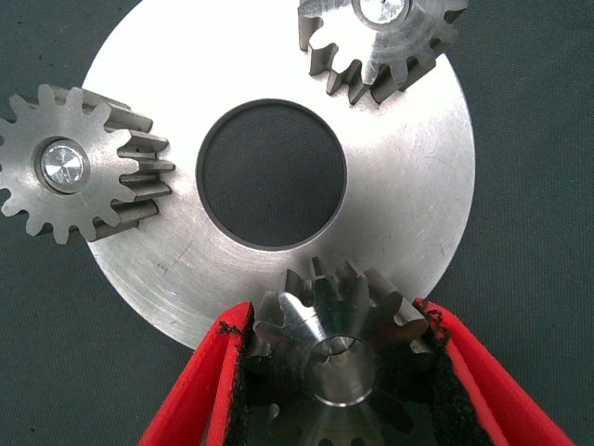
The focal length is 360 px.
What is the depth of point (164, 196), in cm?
12.1
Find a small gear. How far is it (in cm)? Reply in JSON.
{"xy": [81, 166], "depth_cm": 9.4}
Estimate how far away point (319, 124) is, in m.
0.123
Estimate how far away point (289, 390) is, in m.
0.078
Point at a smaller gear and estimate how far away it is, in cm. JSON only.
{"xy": [337, 350], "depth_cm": 8.4}
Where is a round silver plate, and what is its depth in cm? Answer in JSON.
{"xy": [182, 60], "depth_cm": 11.4}
